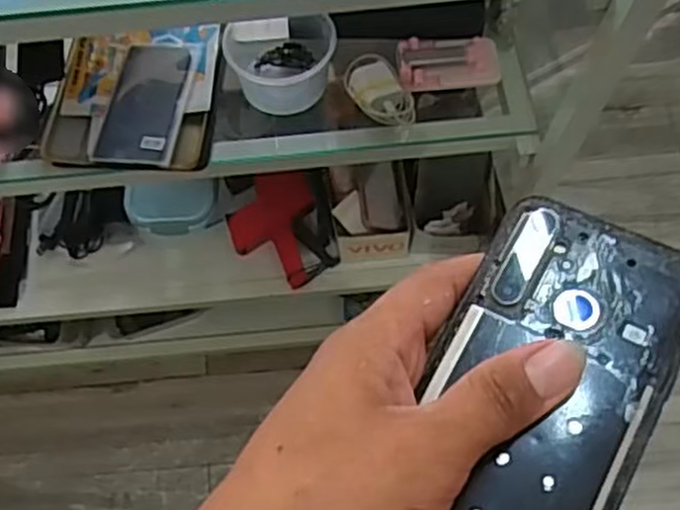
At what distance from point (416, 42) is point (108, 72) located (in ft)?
1.14

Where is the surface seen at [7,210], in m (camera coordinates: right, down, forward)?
(-0.474, -0.064, 1.067)

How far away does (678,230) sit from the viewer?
1.42m

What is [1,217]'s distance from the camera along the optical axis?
1058 millimetres

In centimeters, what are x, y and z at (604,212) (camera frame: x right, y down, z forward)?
(49.7, -8.1, 145.6)

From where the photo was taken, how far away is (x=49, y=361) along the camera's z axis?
126.4cm

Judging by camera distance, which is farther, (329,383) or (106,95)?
(106,95)

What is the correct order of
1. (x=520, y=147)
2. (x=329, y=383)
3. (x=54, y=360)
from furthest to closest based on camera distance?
(x=54, y=360) → (x=520, y=147) → (x=329, y=383)

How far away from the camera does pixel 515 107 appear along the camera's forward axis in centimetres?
83.1

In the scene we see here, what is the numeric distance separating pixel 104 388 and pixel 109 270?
340mm

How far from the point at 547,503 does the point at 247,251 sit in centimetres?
85.4

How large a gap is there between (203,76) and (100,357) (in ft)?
2.07

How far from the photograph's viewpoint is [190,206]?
3.456 feet

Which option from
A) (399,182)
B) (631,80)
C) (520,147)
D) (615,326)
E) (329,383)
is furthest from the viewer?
(631,80)

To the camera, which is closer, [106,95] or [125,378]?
[106,95]

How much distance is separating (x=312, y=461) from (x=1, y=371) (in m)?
1.23

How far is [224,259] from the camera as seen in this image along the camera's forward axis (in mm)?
1073

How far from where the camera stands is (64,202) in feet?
3.55

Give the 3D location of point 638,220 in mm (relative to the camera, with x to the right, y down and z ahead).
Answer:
(550, -63, 1428)

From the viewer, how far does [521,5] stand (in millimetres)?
867

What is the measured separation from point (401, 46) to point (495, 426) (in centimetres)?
66.5

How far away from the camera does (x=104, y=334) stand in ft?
4.21

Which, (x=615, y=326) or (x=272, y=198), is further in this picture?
(x=272, y=198)
